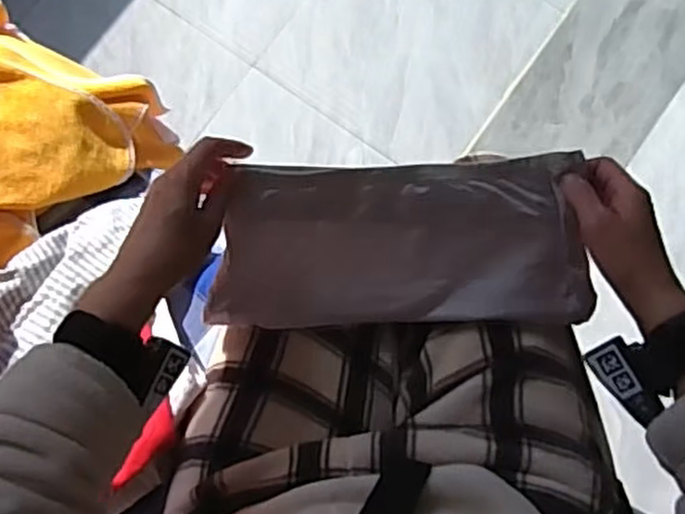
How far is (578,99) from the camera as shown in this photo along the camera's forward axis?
1263mm

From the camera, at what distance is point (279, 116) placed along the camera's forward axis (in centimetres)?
128.3

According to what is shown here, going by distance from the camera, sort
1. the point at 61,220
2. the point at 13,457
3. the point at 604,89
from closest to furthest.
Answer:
1. the point at 13,457
2. the point at 61,220
3. the point at 604,89

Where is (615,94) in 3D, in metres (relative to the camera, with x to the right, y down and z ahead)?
(0.475, -0.284, 1.261)

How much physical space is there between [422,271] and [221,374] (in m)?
0.20

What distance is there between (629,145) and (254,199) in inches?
34.25

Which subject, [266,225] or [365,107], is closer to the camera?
[266,225]

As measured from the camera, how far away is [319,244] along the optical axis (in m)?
0.60

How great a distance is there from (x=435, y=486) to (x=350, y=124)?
2.797 feet

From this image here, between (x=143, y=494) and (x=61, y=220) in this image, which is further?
(x=61, y=220)

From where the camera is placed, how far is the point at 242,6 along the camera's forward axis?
4.355ft

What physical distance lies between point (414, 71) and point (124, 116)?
2.146ft

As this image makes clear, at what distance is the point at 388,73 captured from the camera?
1.29 meters

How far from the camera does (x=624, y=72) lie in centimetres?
127.1

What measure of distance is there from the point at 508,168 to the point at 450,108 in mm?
712

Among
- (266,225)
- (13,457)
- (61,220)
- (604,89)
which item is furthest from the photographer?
(604,89)

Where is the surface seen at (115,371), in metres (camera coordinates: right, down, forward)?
(-0.149, 0.075, 0.468)

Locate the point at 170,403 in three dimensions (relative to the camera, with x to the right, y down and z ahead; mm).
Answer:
(-150, 127, 623)

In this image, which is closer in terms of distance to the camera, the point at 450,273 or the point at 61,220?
the point at 450,273

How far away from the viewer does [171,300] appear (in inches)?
27.07

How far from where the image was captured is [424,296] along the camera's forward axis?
624mm

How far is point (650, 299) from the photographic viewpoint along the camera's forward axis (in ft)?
1.70

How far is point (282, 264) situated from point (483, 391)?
0.645 feet
